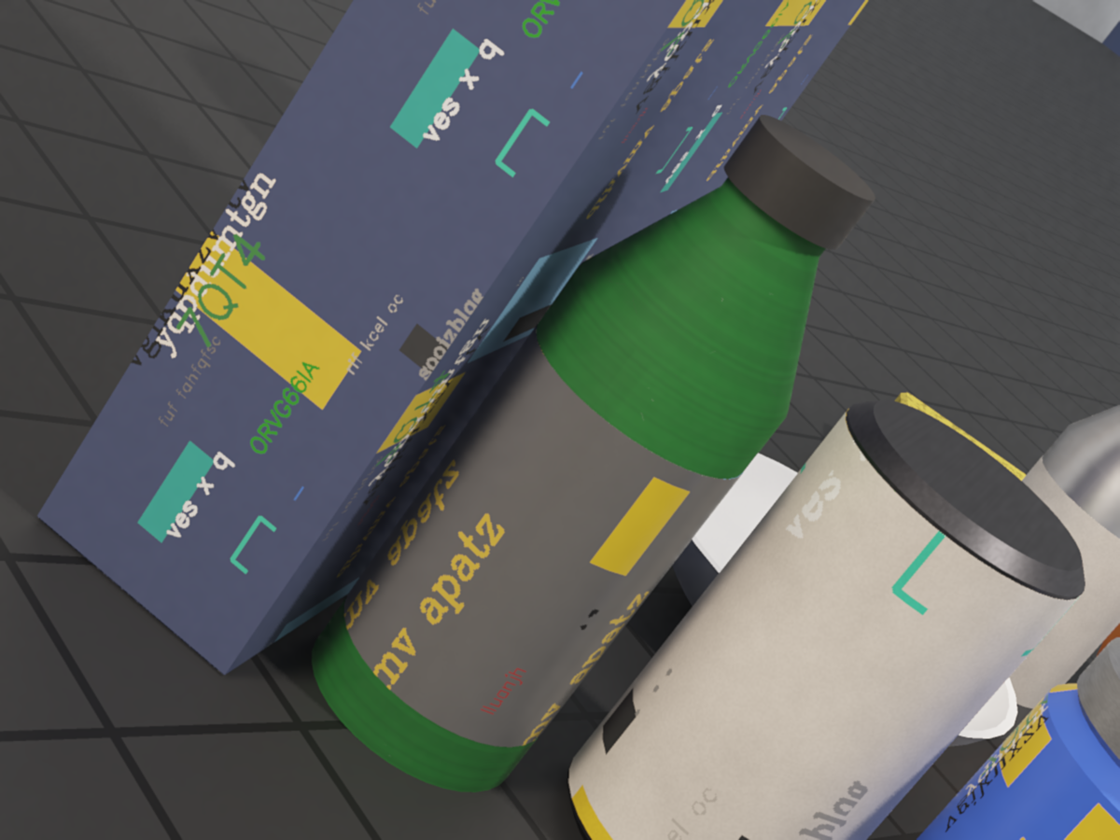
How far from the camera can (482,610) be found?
0.422m

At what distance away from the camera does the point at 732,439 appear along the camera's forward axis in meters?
0.409

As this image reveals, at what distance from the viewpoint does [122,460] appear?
0.424 m

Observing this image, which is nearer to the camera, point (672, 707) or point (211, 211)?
point (672, 707)

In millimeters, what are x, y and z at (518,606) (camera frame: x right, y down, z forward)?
(-9, 40, 421)

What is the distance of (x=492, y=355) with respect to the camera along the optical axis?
43.7 cm

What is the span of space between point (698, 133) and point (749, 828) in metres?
0.164

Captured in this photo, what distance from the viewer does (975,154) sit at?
1.891 m

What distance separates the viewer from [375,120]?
0.390m

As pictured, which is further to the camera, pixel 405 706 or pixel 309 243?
pixel 405 706

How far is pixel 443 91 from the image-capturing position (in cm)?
38.4

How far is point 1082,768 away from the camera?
419mm

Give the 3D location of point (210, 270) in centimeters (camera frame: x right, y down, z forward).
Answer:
(-7.4, -3.2, 40.8)

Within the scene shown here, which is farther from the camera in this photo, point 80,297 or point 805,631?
point 80,297

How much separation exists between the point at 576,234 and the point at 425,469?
7.3cm

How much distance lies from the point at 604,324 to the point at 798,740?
0.337 feet

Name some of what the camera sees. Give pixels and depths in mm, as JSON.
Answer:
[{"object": "can", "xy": [834, 645], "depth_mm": 419}]

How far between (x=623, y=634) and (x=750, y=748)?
5.33 inches
